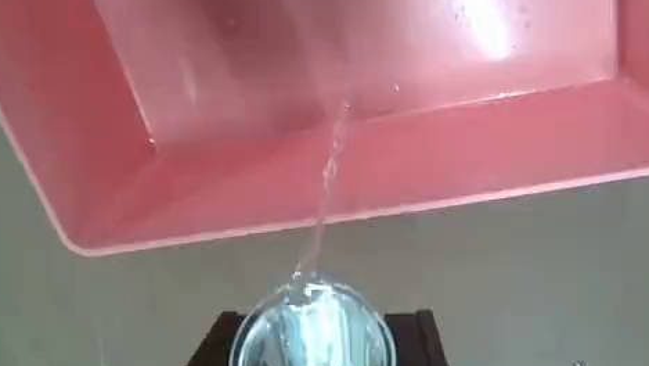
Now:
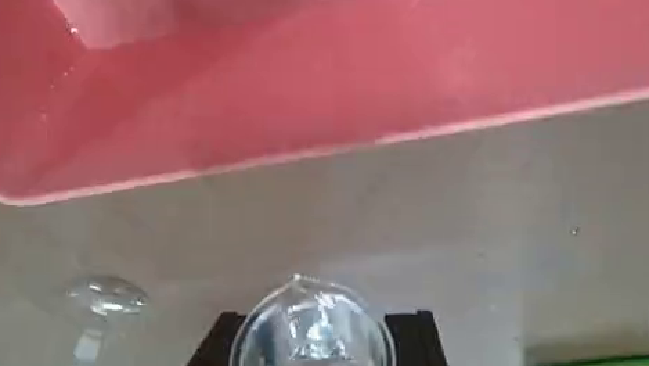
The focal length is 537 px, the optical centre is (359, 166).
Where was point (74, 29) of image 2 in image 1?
[151, 140]
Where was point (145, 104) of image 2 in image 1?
[197, 191]
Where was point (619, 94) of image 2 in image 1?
[559, 183]
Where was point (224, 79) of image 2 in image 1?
[261, 176]
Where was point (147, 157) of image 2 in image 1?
[193, 224]
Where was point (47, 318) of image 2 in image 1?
out of view
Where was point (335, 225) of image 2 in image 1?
hidden
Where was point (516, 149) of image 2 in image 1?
[510, 268]
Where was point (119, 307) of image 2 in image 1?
out of view
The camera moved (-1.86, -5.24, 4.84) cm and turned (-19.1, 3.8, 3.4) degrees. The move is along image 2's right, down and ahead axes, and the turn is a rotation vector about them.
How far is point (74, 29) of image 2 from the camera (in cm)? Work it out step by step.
In image 1: (151, 140)
Lens distortion: small
Corrected for the turn = (151, 140) rotated by (19.1, -3.8, -3.4) degrees = (84, -38)
Shift in y = -38 − 29 = -67 px
Pixels from centre = -38 − 166 = -204 px
Depth = (focal length × move down − pixels from centre × move ahead) ÷ shift = (537 × (-5.24) − (-204) × 4.84) ÷ (-67) = (-2813.88 − (-987.36)) ÷ (-67) = -1826.52 ÷ (-67) = 27.3 cm
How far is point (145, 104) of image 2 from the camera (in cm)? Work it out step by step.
In image 1: (197, 191)
Lens distortion: small
Corrected for the turn = (197, 191) rotated by (19.1, -3.8, -3.4) degrees = (146, 18)
Shift in y = 18 − 104 = -86 px
Pixels from centre = 18 − 166 = -148 px
Depth = (focal length × move down − pixels from centre × move ahead) ÷ shift = (537 × (-5.24) − (-148) × 4.84) ÷ (-86) = (-2813.88 − (-716.32)) ÷ (-86) = -2097.56 ÷ (-86) = 24.4 cm
